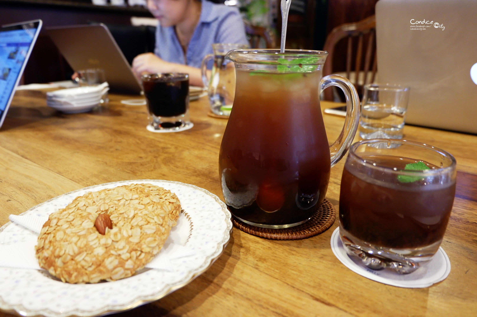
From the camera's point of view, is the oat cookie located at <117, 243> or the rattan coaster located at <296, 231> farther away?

rattan coaster

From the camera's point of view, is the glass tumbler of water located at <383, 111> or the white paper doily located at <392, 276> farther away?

glass tumbler of water

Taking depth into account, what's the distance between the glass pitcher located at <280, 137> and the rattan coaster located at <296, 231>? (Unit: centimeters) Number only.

9.1

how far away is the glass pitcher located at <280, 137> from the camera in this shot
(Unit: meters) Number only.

0.353

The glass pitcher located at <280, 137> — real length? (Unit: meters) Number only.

0.160

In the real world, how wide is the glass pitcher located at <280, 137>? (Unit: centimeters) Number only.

11.2

